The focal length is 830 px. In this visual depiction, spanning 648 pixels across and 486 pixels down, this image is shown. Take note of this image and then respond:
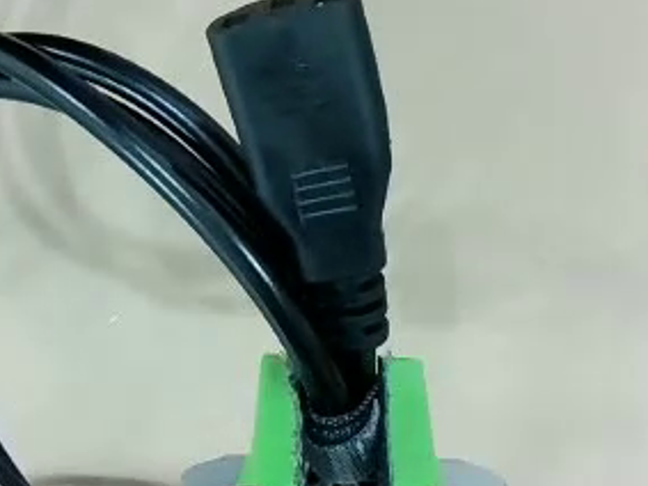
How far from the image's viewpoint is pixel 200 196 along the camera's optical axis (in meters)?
0.123

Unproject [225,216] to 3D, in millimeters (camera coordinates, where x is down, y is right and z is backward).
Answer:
(-4, -15, -124)

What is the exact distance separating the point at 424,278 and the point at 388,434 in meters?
0.160

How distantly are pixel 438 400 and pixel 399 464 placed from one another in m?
0.189

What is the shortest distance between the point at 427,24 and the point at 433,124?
32 mm

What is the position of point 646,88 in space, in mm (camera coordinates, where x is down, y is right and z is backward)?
(-49, 104, -250)

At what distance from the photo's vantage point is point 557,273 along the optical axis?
0.276m

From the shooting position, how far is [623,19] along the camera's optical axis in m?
0.242

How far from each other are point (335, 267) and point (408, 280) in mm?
157

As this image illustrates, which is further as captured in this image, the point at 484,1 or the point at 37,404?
the point at 37,404

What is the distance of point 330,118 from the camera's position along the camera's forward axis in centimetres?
11.3

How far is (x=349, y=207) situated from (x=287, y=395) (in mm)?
33

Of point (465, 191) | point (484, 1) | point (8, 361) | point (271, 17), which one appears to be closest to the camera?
point (271, 17)

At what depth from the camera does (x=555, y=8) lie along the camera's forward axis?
0.791 ft

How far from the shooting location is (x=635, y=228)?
0.269 m

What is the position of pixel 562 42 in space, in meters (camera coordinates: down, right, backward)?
(-0.062, 0.074, -0.245)

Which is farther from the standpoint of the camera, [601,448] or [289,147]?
[601,448]

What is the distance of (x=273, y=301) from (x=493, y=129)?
0.151 m

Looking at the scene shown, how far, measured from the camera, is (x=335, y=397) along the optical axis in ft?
0.439

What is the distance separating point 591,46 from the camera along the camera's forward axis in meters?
0.246

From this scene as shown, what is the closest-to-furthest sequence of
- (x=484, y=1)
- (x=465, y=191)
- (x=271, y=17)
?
(x=271, y=17) → (x=484, y=1) → (x=465, y=191)

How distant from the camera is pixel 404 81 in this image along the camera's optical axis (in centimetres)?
25.1

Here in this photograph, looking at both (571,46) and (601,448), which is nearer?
(571,46)
